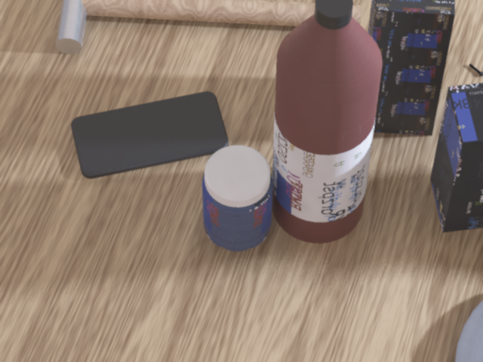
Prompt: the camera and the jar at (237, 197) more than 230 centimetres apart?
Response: No

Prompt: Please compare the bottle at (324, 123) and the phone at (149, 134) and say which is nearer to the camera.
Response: The bottle

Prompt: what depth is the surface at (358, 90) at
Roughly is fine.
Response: 131 centimetres

